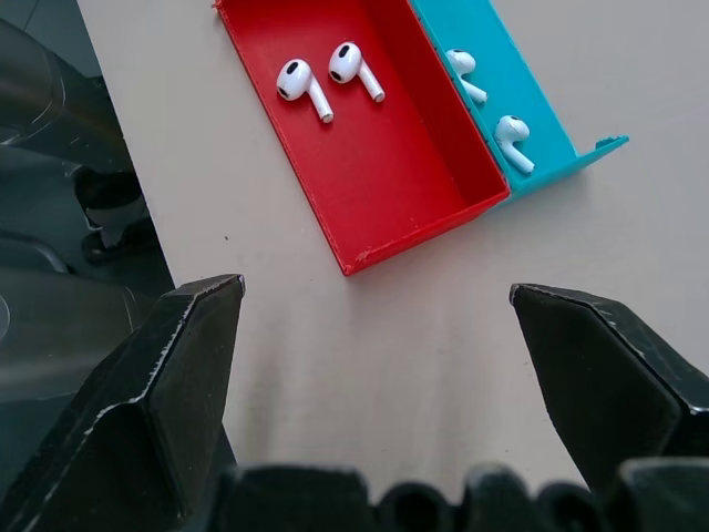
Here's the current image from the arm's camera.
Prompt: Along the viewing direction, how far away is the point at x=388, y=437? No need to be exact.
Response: 18 cm.

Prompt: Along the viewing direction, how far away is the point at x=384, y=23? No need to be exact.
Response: 21 cm.

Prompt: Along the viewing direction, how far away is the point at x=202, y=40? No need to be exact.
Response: 21 cm.

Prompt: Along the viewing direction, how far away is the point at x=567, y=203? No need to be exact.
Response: 22 cm.

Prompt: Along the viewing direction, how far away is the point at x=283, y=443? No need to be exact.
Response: 17 cm.

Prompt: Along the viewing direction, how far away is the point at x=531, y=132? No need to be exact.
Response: 23 cm.

